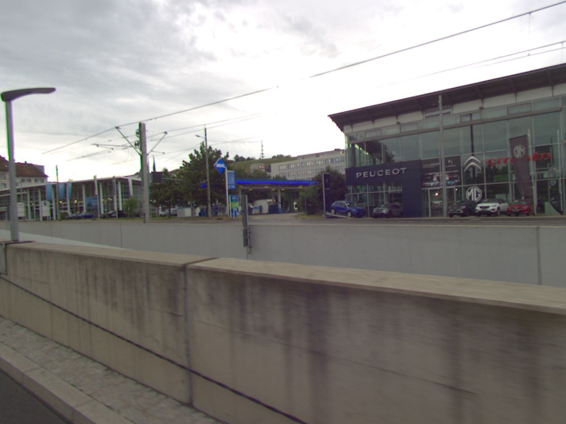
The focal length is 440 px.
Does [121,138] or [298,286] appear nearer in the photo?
[298,286]

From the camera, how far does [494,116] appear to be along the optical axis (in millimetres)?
40594

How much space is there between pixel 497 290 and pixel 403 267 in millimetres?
2601

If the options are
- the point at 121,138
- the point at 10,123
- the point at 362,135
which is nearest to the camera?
the point at 10,123

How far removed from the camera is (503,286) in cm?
1033

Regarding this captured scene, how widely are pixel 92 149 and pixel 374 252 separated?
22.4m

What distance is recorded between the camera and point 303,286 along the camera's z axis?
1495 cm

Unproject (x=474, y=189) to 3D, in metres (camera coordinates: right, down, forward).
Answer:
(18.64, -2.08, 41.79)

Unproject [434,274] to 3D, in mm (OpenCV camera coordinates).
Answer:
(4075, 1625, 11576)

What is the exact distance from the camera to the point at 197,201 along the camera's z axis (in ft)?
200

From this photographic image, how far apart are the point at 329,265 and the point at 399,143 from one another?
118ft

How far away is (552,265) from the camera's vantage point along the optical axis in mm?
9581

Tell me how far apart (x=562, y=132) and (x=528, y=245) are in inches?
1313

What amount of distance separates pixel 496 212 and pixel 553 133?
12793mm

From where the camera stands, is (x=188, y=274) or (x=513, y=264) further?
(x=188, y=274)

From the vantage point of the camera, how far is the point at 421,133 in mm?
45089

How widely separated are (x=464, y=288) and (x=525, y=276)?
1521 mm

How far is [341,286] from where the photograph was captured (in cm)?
1381

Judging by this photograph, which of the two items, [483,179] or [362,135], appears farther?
[362,135]

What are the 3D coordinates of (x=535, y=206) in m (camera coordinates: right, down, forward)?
(20.26, -0.44, 34.07)

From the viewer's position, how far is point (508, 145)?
35.7 m

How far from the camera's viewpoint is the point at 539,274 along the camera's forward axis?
9.75 meters

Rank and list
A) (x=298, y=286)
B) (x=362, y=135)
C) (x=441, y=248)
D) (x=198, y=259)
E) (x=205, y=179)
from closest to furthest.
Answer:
(x=441, y=248) < (x=298, y=286) < (x=198, y=259) < (x=362, y=135) < (x=205, y=179)
